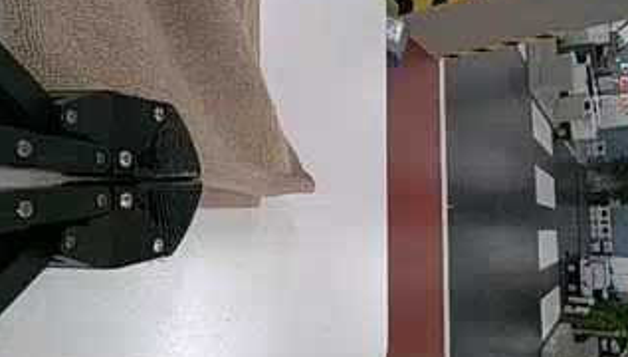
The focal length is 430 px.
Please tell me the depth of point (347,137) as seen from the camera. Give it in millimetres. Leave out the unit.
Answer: 410
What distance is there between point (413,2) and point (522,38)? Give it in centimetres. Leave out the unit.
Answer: 78.7
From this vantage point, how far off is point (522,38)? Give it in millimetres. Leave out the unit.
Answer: 2460
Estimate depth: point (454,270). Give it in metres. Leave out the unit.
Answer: 3.041
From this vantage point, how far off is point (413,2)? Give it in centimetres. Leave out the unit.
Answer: 217.0
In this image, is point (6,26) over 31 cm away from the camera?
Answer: no
